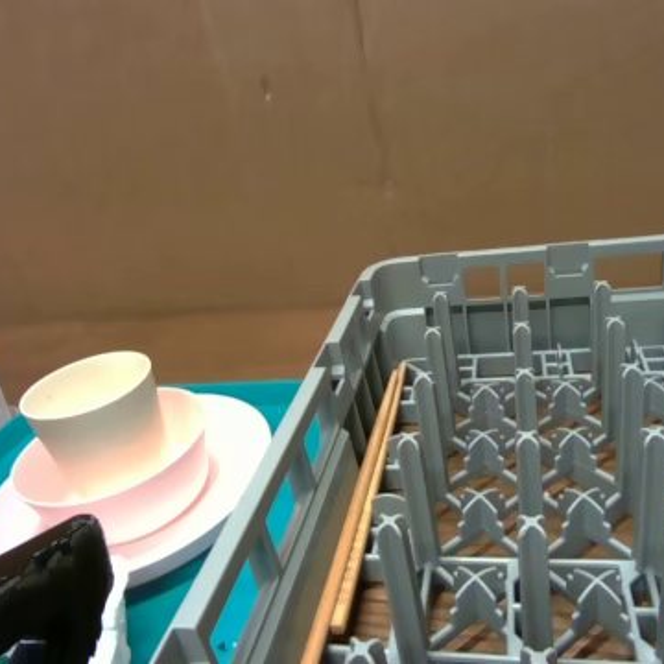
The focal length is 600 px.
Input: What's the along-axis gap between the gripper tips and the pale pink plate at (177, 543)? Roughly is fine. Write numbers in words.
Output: one hundred eighty-two millimetres
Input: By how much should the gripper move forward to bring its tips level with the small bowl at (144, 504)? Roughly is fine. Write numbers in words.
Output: one hundred ninety-six millimetres
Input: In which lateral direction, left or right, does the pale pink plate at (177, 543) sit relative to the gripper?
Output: left
